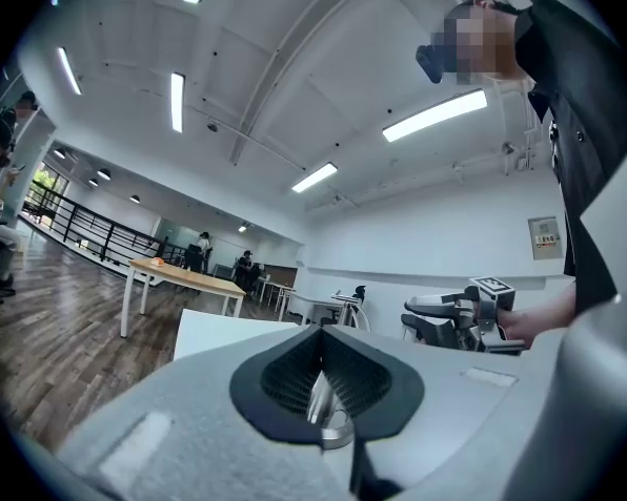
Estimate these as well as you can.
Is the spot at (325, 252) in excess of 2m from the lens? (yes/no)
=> yes
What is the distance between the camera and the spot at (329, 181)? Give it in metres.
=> 3.31
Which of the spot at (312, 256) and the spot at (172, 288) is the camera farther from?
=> spot at (312, 256)
